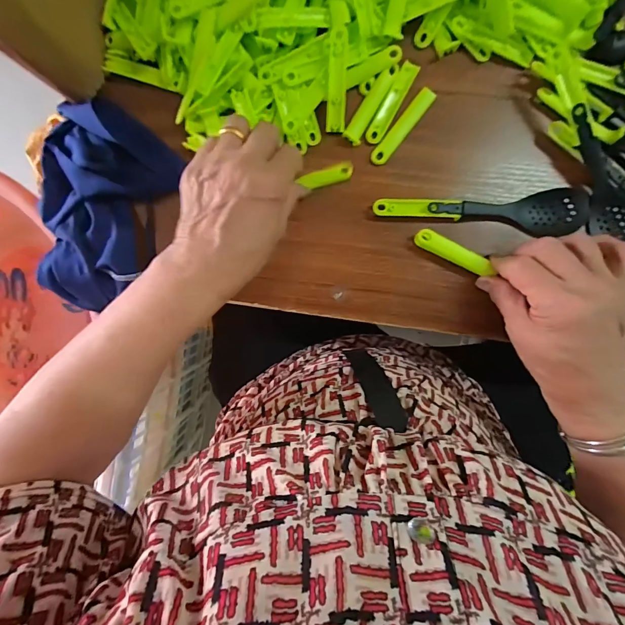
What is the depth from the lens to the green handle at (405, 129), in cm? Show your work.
Opposite edges: (431, 90), (373, 164)
Real size across the view ≈ 8.5 cm
Size in the image = √((431 - 373)² + (164 - 90)²) = 94 px
Focal length ≈ 350 px
Depth = focal length × real size / size in the image = 350 × 8.5 / 94 = 31.6 cm
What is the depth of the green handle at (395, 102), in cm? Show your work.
Opposite edges: (412, 63), (370, 144)
Real size across the view ≈ 8.1 cm
Size in the image = √((412 - 370)² + (144 - 63)²) = 91 px
Depth = focal length × real size / size in the image = 350 × 8.1 / 91 = 31.2 cm
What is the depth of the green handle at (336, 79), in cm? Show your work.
Opposite edges: (339, 26), (335, 133)
Real size across the view ≈ 9.1 cm
Size in the image = √((339 - 335)² + (133 - 26)²) = 107 px
Depth = focal length × real size / size in the image = 350 × 9.1 / 107 = 29.8 cm
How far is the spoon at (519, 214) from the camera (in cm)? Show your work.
Opposite edges: (375, 215), (588, 202)
Real size across the view ≈ 18.9 cm
Size in the image = √((588 - 375)² + (215 - 202)²) = 213 px
Depth = focal length × real size / size in the image = 350 × 18.9 / 213 = 31.1 cm
